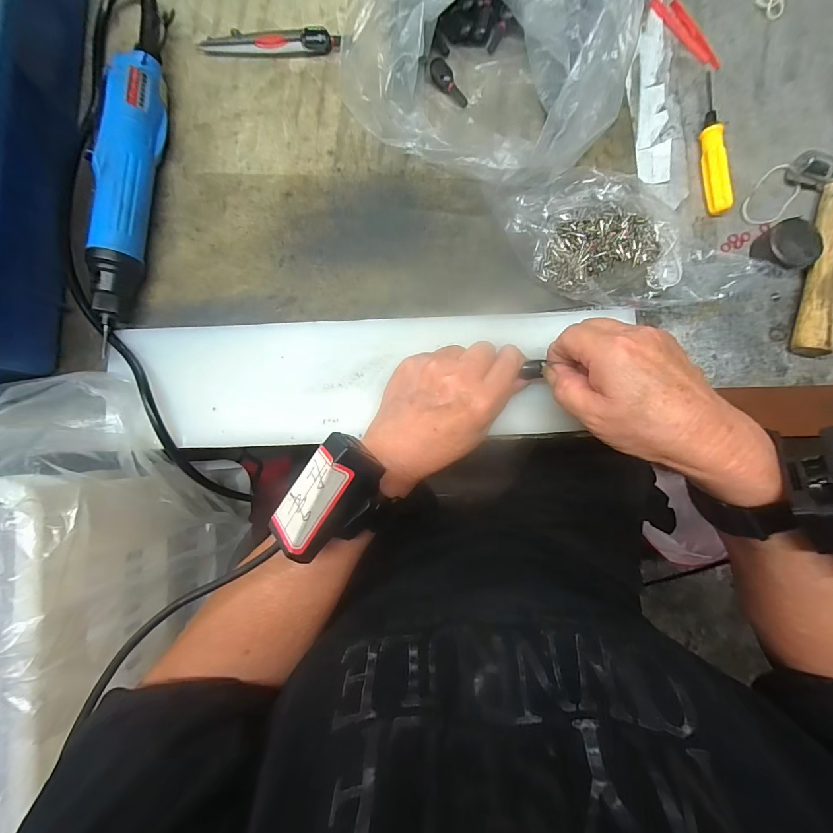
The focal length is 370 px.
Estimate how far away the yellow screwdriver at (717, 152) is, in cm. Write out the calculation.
Edge pixels: (706, 73), (726, 213)
True size across the view ~ 11.5 cm
Size in the image = sqrt((726 - 706)**2 + (213 - 73)**2) = 141 px
Depth = focal length * true size / size in the image = 370 * 11.5 / 141 = 30.2 cm
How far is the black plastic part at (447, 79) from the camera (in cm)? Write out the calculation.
Edge pixels: (435, 56), (462, 108)
True size across the view ~ 4.8 cm
Size in the image = sqrt((462 - 435)**2 + (108 - 56)**2) = 59 px
Depth = focal length * true size / size in the image = 370 * 4.8 / 59 = 30.1 cm
